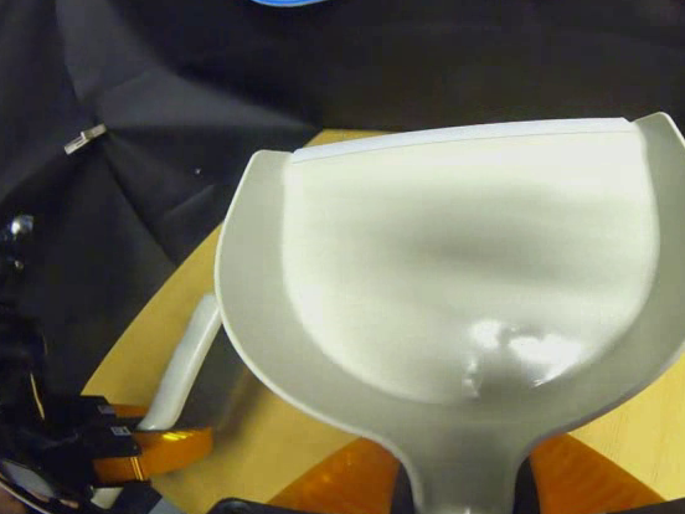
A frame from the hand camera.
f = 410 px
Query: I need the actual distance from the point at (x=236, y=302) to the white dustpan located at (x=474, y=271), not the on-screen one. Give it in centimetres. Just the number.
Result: 9.8
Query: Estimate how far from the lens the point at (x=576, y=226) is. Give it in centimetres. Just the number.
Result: 13.5
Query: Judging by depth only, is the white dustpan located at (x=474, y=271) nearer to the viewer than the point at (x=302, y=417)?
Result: Yes
